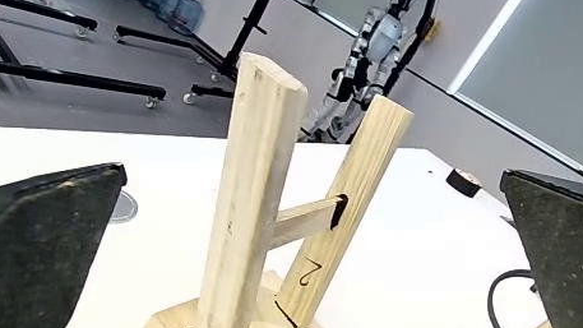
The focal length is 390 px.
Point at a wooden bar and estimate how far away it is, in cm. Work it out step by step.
Position in the image: (387, 120)
Edge pixels: (288, 318), (395, 103)
Apparent size = √((395 − 288)² + (318 − 103)²) = 240 px
True size ≈ 21.6 cm
Distance from the camera = focal length × true size ÷ apparent size = 390 × 21.6 ÷ 240 = 35.1 cm
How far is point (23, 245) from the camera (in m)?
0.064
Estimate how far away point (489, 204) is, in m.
1.285
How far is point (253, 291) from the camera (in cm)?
25.7
